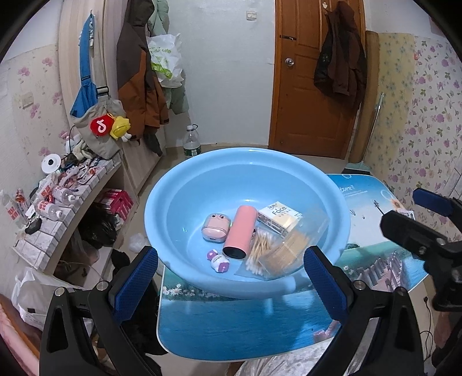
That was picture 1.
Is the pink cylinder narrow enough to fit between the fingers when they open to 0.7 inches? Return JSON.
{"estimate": false}
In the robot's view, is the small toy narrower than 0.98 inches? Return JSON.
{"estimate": false}
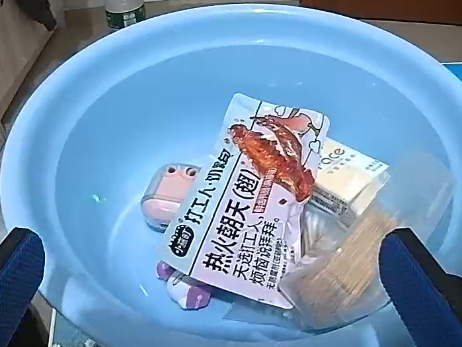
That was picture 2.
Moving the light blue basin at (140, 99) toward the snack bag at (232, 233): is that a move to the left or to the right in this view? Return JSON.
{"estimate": "right"}
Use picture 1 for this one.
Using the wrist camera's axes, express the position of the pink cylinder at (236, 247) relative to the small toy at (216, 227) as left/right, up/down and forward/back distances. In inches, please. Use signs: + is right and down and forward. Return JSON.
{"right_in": 1.2, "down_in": 0.8, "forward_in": -1.2}
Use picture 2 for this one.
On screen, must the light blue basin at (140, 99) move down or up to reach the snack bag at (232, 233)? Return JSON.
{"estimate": "down"}
